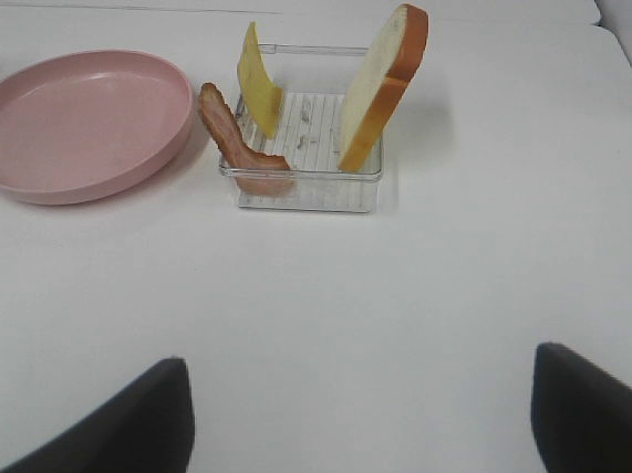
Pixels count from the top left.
Prompt: Right or left: which way to slide the gripper toward the bacon strip?
1: left 2: right
Response: 1

Prompt: How far must I push the gripper forward so the fingertips line up with the bacon strip?
1: 0.205m 2: 0.347m
Response: 2

